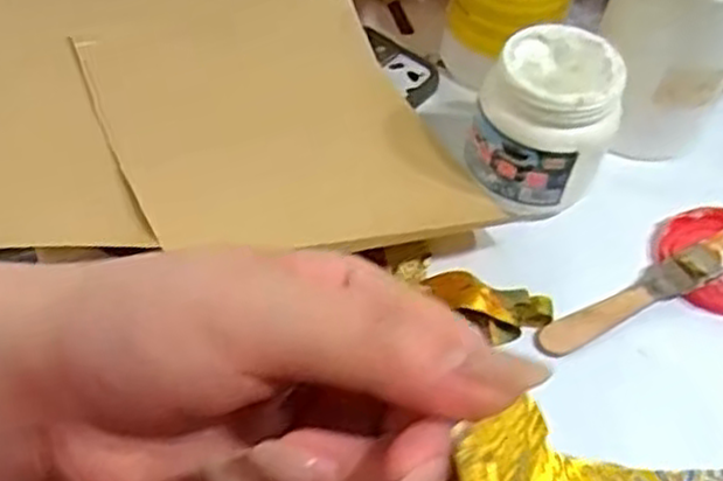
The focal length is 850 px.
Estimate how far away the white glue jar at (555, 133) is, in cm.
49.3
